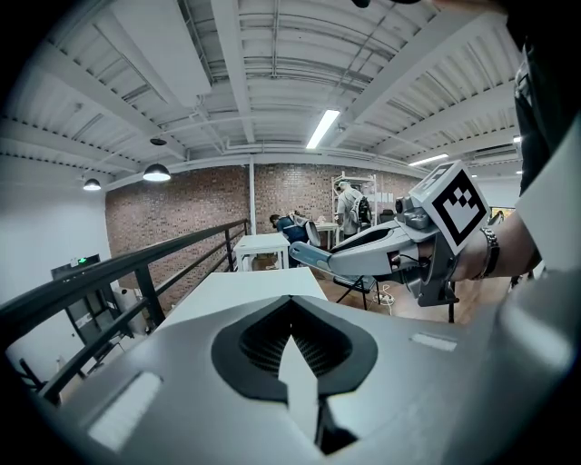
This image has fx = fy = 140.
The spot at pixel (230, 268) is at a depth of 6ft.
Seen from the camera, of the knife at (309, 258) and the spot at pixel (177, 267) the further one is the spot at pixel (177, 267).
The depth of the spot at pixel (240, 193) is 10ft.
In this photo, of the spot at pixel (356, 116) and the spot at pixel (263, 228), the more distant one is the spot at pixel (263, 228).
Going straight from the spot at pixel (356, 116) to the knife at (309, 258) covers 9ft.
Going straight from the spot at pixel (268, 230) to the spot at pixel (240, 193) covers 4ft.
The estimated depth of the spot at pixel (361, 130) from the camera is 8ft.
